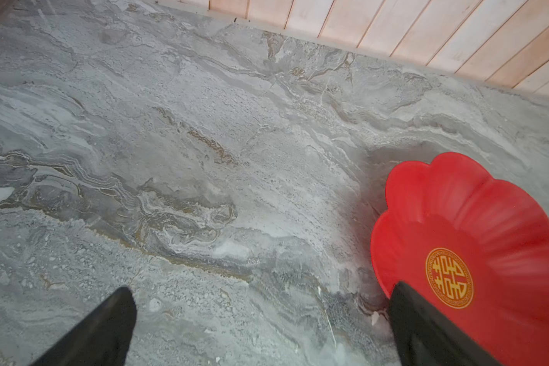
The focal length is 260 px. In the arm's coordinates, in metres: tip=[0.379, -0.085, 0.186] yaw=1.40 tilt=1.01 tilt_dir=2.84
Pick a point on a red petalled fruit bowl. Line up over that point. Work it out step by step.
Red petalled fruit bowl: pixel (465, 237)
Going straight down, the gripper lands at: (220, 309)
Error right in the picture ≈ 0.301 m
Error up in the picture ≈ 0.070 m
Picture right, in the arm's axes = (cos(yaw), sin(yaw)) = (cos(1.40), sin(1.40)) = (0.170, 0.985)
Picture up, in the arm's axes = (-sin(yaw), cos(yaw)) = (-0.985, 0.170)
Move = error right · picture right + error up · picture up = 0.301 · (0.170, 0.985) + 0.070 · (-0.985, 0.170) = (-0.018, 0.308) m
Target = tip + move = (0.379, -0.085) + (-0.018, 0.308) = (0.361, 0.223) m
Distance to move = √((-0.018)² + 0.308²) = 0.309 m
Lined up already (within 0.02 m)? 0.309 ≥ 0.02, so no
